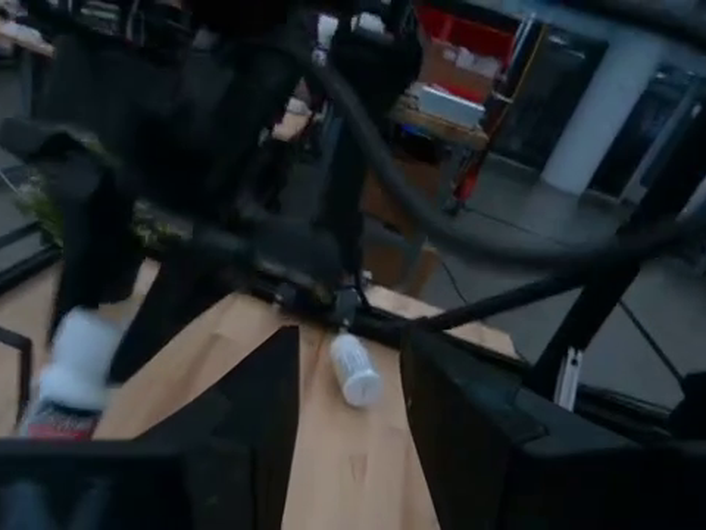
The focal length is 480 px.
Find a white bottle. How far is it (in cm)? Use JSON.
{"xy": [72, 395], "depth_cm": 21.0}
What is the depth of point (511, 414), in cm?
6.6
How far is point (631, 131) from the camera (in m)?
5.302
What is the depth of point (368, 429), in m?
0.576
